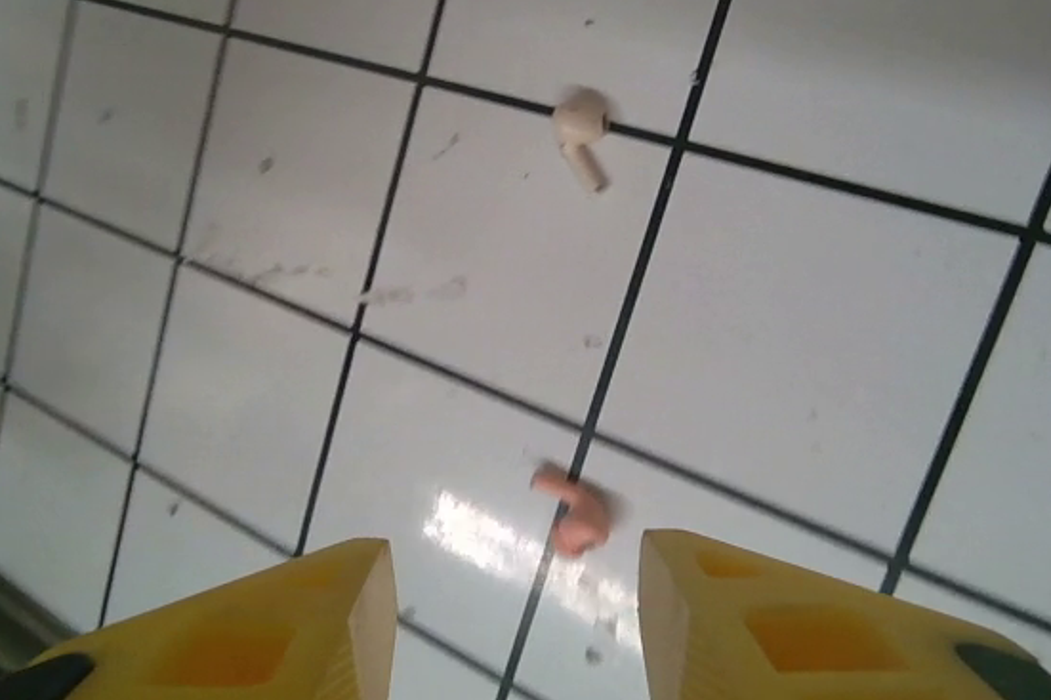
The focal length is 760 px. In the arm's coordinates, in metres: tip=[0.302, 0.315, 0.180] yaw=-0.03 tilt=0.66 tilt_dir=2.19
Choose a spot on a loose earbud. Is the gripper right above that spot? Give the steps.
Loose earbud: at (580, 126)
Going straight down, the gripper lands at: (728, 423)
Gap right in the picture ≈ -0.043 m
Gap up in the picture ≈ 0.098 m
Picture right, in the arm's axes = (cos(yaw), sin(yaw)) = (cos(-0.03), sin(-0.03)) = (1.000, -0.030)
Picture up, in the arm's axes = (-sin(yaw), cos(yaw)) = (0.030, 1.000)
Move = gap right × picture right + gap up × picture up = -0.043 × (1.000, -0.030) + 0.098 × (0.030, 1.000) = (-0.040, 0.099) m
New position = tip + move = (0.302, 0.315) + (-0.040, 0.099) = (0.262, 0.414) m
Length of the move = √((-0.040)² + 0.099²) = 0.107 m
Lined up (within 0.02 m)? 0.107 ≥ 0.02, so no
